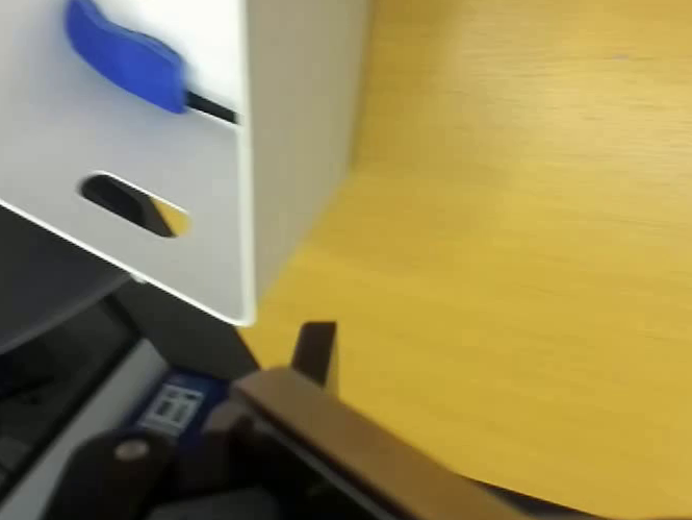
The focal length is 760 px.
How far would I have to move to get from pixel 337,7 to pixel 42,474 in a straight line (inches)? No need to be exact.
141 inches.
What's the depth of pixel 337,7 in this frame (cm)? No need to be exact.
44 centimetres.
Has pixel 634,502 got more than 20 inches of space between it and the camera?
Yes.
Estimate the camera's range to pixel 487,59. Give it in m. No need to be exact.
0.49 metres.
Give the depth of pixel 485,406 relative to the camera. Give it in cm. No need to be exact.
82 centimetres.
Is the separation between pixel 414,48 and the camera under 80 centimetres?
Yes.
